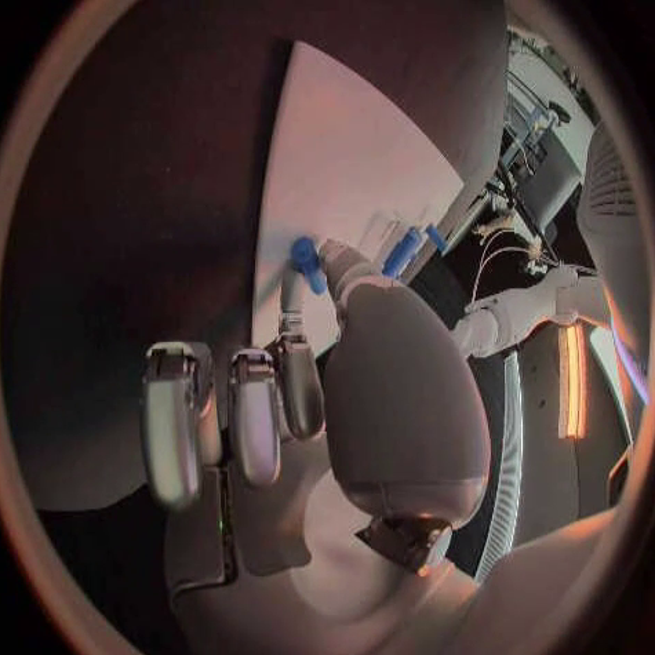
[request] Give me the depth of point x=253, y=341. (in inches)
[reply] 6 inches
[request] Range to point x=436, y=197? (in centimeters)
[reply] 21 centimeters
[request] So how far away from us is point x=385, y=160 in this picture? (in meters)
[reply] 0.10 meters
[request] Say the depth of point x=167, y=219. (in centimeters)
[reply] 5 centimeters
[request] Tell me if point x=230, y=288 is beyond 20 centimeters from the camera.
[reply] Nope
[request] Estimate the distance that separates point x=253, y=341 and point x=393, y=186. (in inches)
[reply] 6 inches
